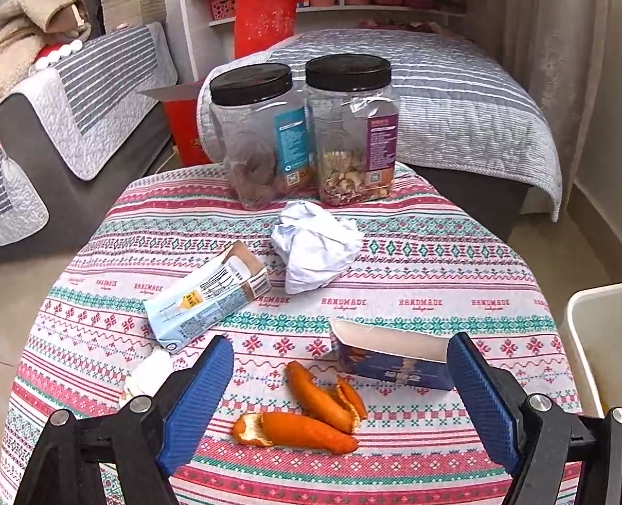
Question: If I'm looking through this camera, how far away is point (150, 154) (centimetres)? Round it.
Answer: about 97 centimetres

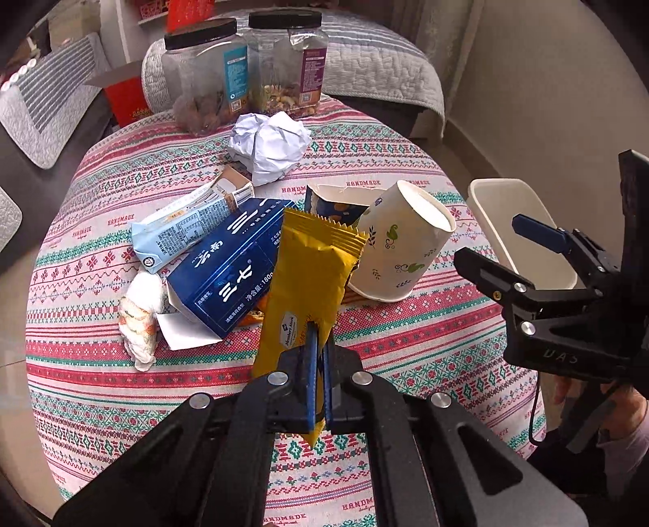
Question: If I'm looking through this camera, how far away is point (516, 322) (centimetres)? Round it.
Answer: about 8 centimetres

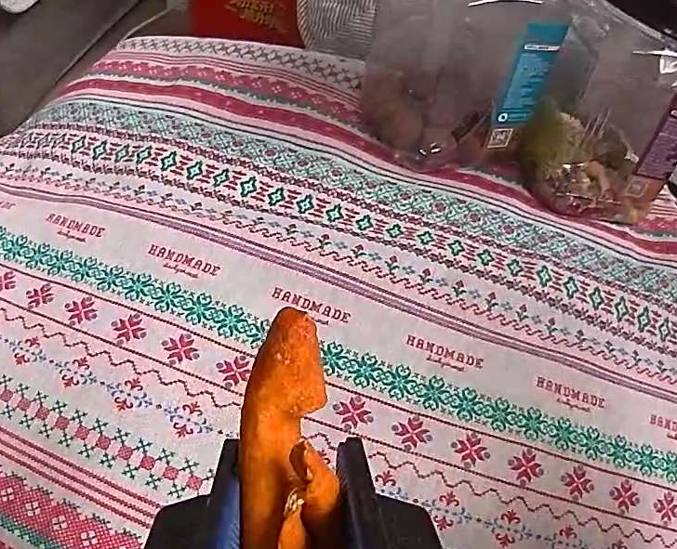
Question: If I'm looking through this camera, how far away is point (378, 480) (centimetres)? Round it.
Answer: about 24 centimetres

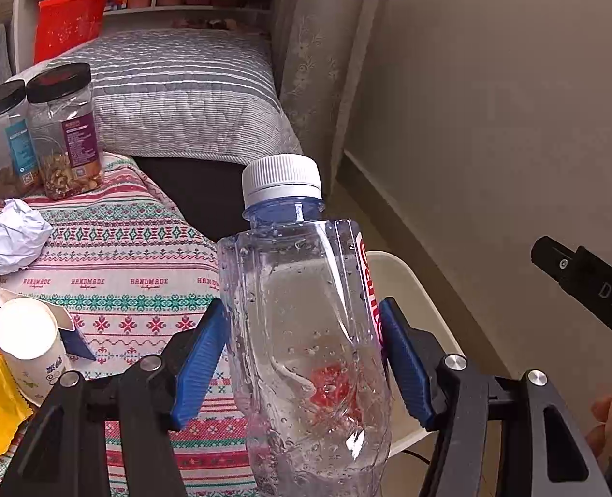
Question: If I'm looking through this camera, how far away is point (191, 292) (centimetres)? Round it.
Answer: about 28 centimetres

